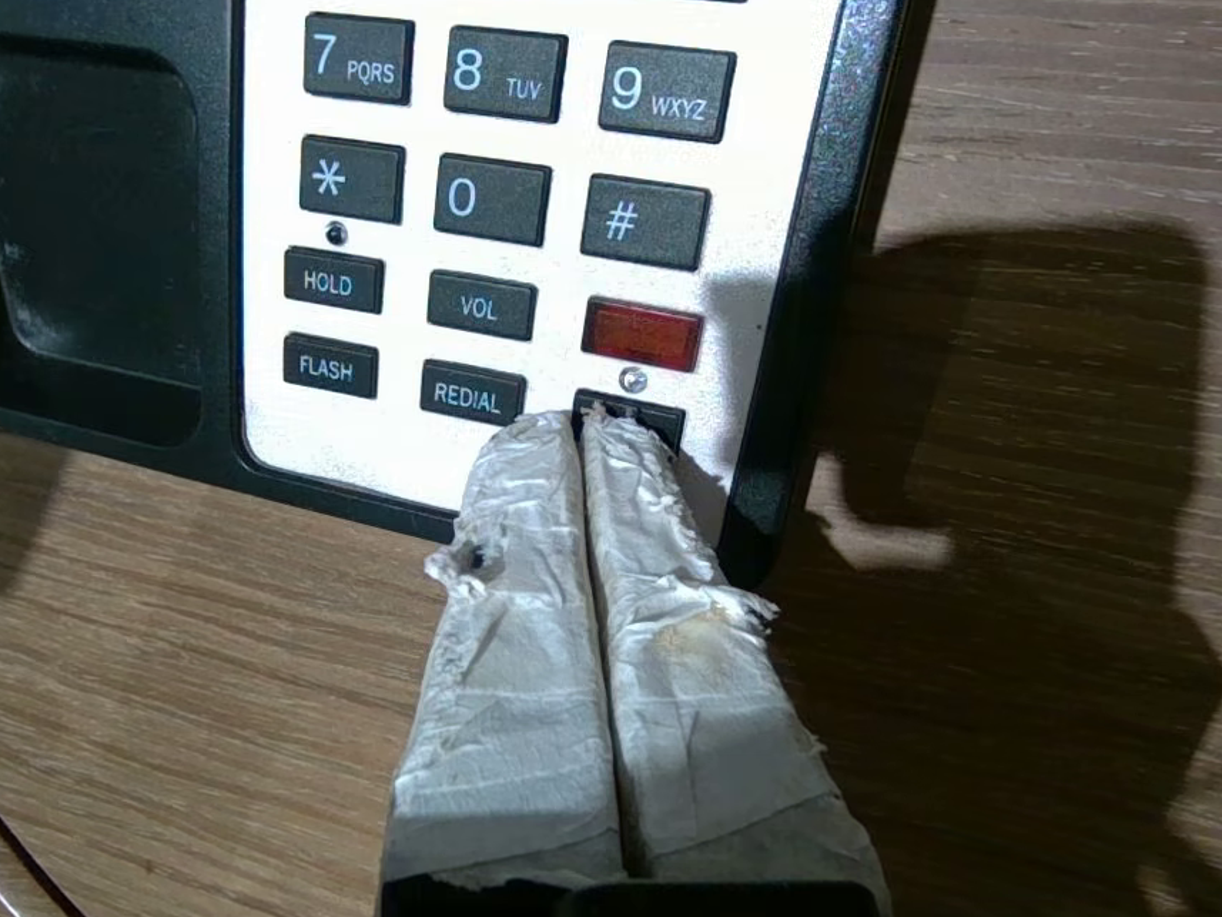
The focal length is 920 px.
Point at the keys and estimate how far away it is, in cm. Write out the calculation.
Position in the image: (494, 203)
Edges: (438, 192), (547, 207)
Size in pixels = sqrt((547 - 438)^2 + (207 - 192)^2) = 110 px
True size: about 1.4 cm
Depth = focal length * true size / size in pixels = 920 * 1.4 / 110 = 11.7 cm
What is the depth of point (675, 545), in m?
0.094
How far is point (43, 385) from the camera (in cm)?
15.8
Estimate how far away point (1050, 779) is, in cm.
14.3
